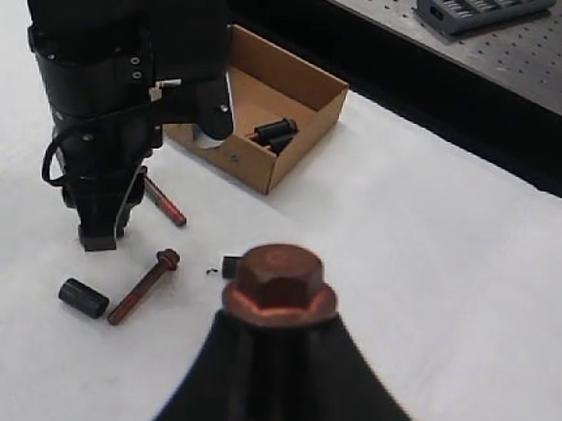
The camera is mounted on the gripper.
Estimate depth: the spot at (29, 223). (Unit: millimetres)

approx. 541 millimetres

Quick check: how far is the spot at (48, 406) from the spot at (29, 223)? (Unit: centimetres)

approx. 16.3 centimetres

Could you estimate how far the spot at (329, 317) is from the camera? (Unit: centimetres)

approx. 10.2 centimetres

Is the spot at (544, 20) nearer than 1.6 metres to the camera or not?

yes

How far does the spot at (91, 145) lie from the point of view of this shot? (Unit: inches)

approx. 15.0 inches

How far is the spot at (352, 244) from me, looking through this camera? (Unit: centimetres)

approx. 58.8 centimetres

